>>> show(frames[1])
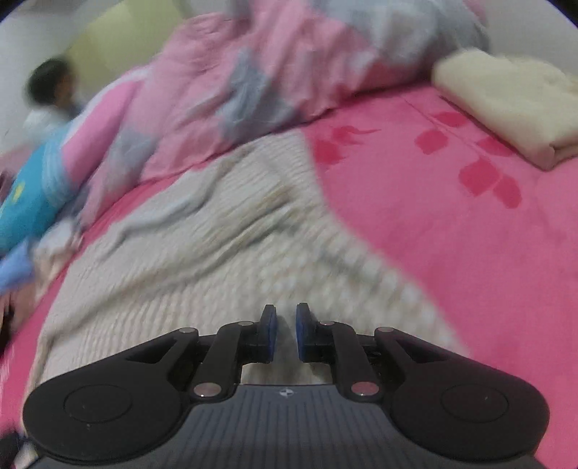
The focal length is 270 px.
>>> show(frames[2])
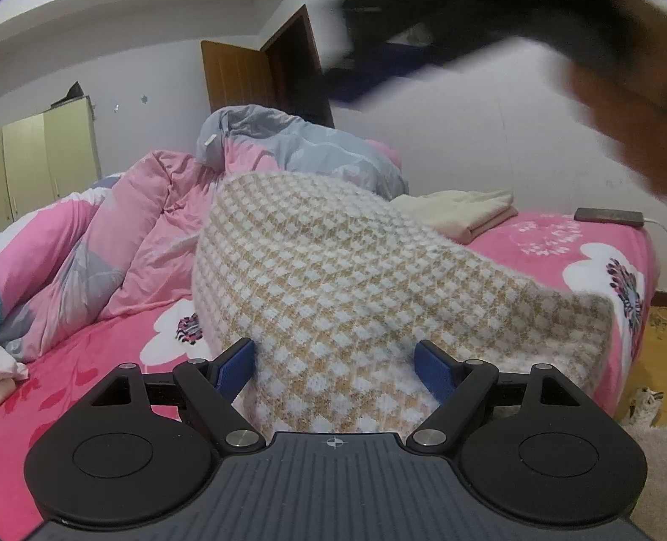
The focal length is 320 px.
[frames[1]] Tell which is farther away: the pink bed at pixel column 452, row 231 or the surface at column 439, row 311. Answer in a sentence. The pink bed at pixel column 452, row 231 is the farther one.
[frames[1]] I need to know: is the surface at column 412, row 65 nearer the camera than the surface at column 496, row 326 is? nope
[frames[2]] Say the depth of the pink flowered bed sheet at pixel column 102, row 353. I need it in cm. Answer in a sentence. It's 39.0cm away.
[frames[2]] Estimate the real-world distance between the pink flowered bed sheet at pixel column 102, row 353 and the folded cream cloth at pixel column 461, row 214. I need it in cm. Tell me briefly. Just about 67.5cm.
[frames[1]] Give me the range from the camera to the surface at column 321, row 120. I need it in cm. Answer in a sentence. Its depth is about 36.0cm.
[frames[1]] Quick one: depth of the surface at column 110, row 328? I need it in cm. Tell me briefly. About 18.2cm from the camera.
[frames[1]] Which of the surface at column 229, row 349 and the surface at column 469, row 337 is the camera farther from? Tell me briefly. The surface at column 469, row 337, by depth.
